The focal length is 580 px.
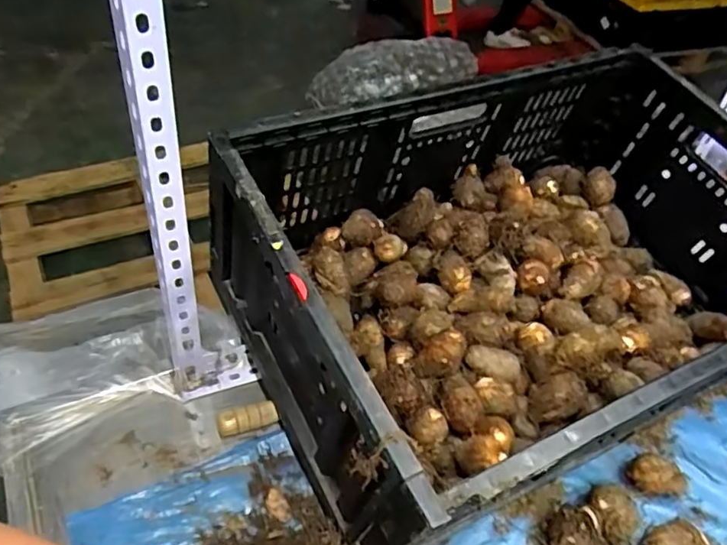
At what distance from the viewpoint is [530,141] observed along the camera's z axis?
0.829m

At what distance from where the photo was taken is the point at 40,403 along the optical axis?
0.593 m

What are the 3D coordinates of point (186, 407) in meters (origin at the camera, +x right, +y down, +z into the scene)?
(-0.203, 0.153, 0.639)

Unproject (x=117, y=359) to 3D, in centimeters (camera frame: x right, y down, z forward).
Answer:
(-36.8, 13.0, 82.7)

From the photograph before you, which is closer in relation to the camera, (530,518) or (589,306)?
(530,518)

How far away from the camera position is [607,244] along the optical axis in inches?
31.76

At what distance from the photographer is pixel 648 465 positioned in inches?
25.01

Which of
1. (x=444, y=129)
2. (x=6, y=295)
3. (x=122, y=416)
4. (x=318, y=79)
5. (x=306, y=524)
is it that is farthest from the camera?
(x=318, y=79)

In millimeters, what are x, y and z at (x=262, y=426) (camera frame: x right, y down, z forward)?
(-113, 170, 624)

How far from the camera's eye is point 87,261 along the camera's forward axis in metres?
2.142

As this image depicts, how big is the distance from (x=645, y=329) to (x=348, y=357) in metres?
0.432

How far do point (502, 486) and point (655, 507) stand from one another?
0.337m

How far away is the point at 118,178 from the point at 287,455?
1.840 m

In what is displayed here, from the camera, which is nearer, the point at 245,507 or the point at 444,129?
the point at 245,507

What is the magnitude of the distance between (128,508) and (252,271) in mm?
269

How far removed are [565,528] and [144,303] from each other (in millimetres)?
629

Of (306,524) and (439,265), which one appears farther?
(439,265)

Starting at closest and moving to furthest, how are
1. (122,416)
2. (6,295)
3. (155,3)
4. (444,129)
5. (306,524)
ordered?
(155,3), (306,524), (122,416), (444,129), (6,295)

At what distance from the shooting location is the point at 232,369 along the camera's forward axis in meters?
0.676

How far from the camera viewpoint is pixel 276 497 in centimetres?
57.7

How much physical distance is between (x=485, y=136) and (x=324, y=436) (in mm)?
435

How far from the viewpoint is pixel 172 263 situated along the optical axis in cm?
52.7

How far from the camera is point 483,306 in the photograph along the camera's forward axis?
0.676 metres
